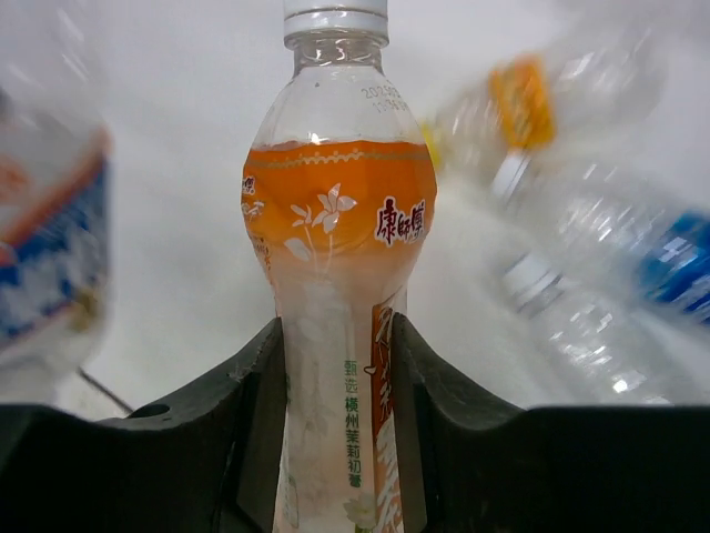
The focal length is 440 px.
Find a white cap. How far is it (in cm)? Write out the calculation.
Position in the image: (304, 16)
Opposite edges: (285, 19), (386, 19)
Span in the image = 386 - 285 = 101 px
True span ≈ 2.9 cm
Depth = focal length * true span / span in the image = 440 * 2.9 / 101 = 12.6 cm
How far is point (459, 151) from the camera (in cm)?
30.8
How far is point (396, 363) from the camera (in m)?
0.116
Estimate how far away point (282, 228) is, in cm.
11.6
